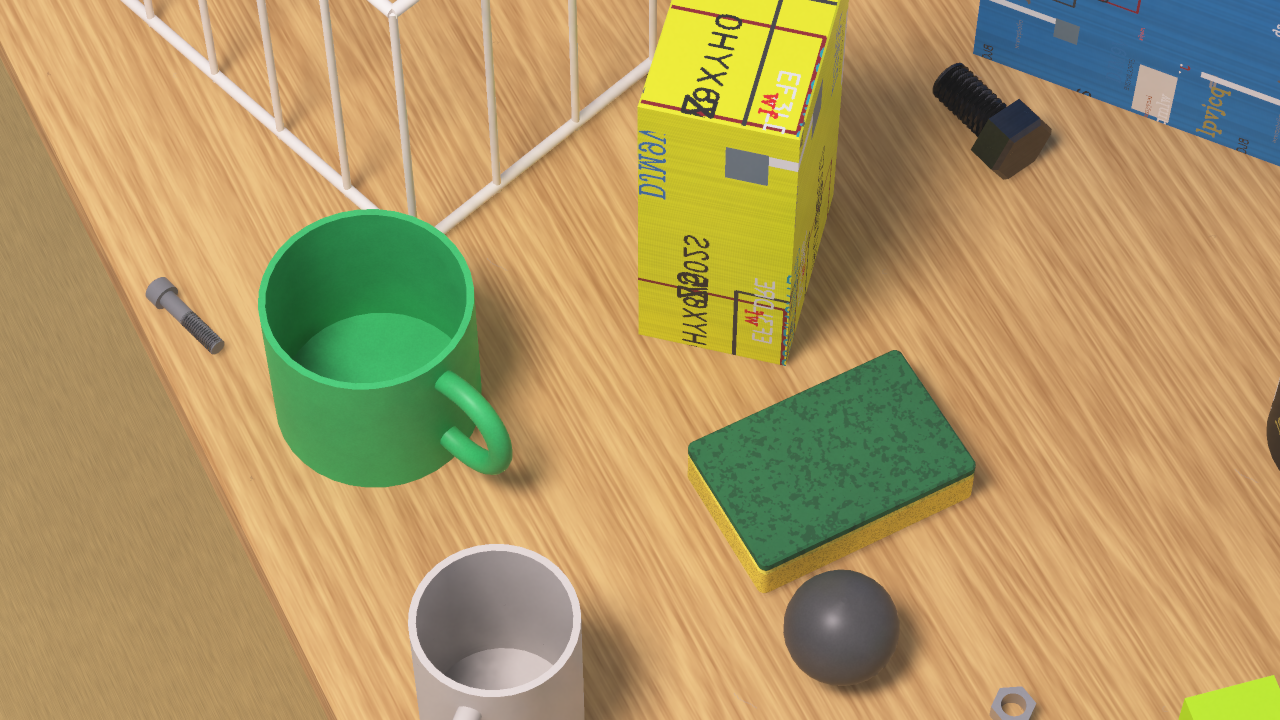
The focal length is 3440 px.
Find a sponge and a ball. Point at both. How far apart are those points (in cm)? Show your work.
Sponge: pixel (830, 470), depth ≈ 143.2 cm
Ball: pixel (841, 627), depth ≈ 137.2 cm
Difference in the image plane ≈ 6.1 cm
Depth difference = 143.2 − 137.2 = 6.0 cm
Total distance = √(difference in the image plane² + depth difference²) = √(6.1² + 6.0²) = 8.6 cm
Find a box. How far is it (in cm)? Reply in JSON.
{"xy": [737, 170], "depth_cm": 137.7}
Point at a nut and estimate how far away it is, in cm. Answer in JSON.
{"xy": [1015, 698], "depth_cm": 140.0}
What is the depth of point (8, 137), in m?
2.455
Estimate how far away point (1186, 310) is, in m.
1.505
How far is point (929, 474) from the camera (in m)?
1.431
